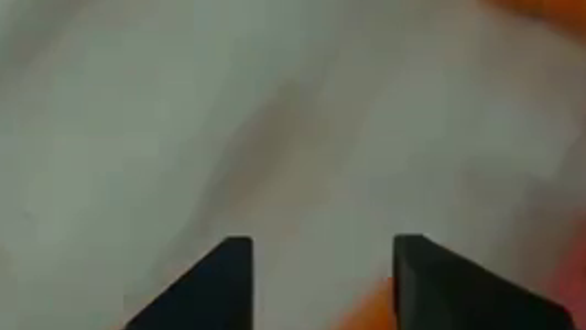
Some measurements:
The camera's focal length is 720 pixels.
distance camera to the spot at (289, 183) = 0.328 m
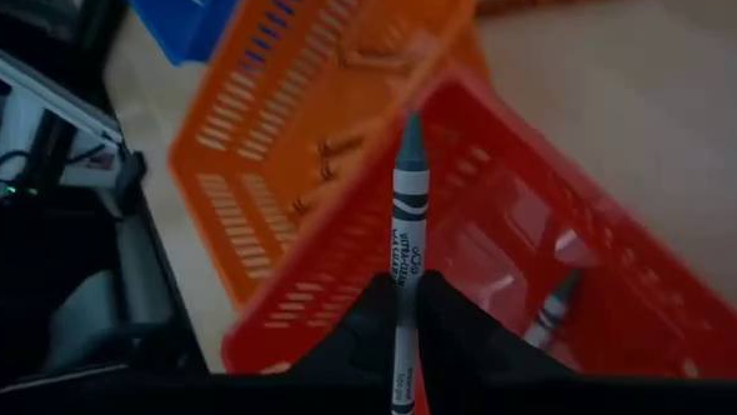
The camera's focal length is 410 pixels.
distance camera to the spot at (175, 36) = 0.255 m
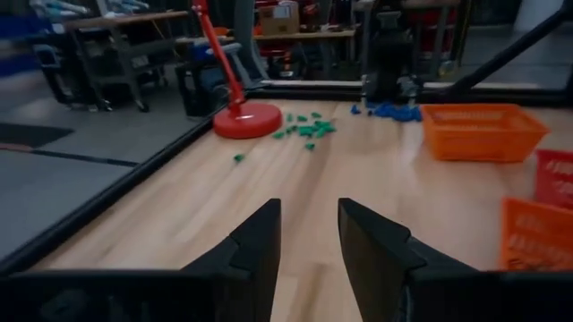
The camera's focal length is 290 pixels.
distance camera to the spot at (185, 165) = 0.505 m
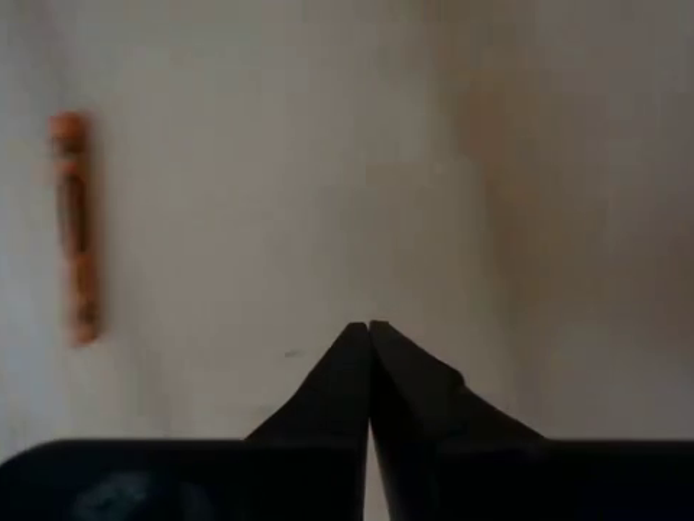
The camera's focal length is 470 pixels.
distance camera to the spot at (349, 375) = 0.075 m
